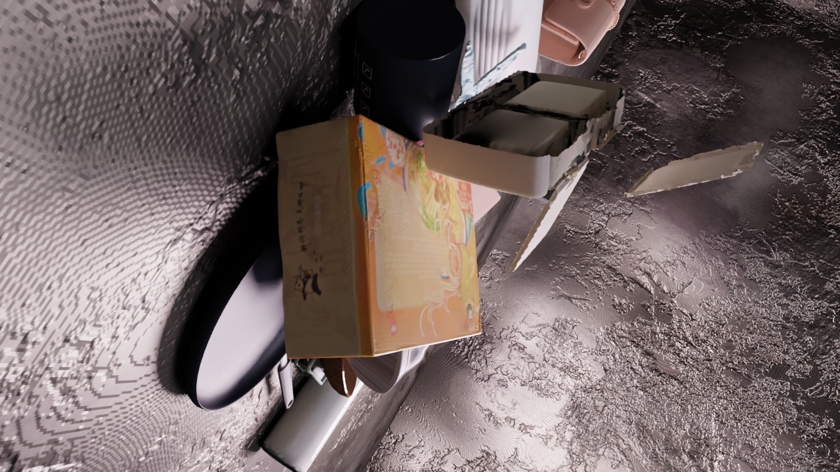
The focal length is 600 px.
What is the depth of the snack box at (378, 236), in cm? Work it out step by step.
Edges: (360, 115), (360, 356)
Physical size ≈ 17.9 cm
Size in pixels = 356 - 115 = 241 px
Depth = focal length · physical size / size in pixels = 600 · 17.9 / 241 = 44.6 cm
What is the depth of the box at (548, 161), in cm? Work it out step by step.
Edges: (424, 129), (761, 146)
Physical size ≈ 23.6 cm
Size in pixels = √((761 - 424)² + (146 - 129)²) = 337 px
Depth = focal length · physical size / size in pixels = 600 · 23.6 / 337 = 42.0 cm
